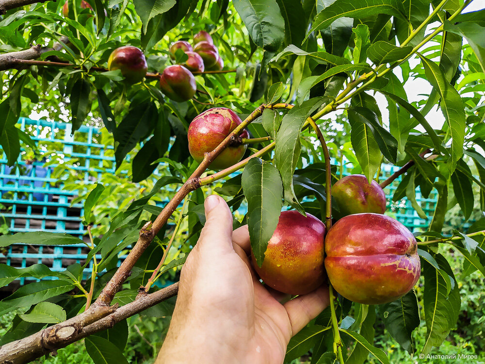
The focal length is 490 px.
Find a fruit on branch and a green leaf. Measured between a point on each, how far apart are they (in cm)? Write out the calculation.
Fruit on branch: at (371, 258), depth ~ 39.6 cm
Green leaf: at (448, 108), depth ~ 40.0 cm
Gap across the image ~ 13.9 cm
Depth gap = 40.0 - 39.6 = 0.4 cm
Distance = sqrt(gap across the image**2 + depth gap**2) = sqrt(13.9**2 + 0.4**2) = 13.9 cm
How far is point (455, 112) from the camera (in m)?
0.40
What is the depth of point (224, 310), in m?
0.41
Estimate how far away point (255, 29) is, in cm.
41.6
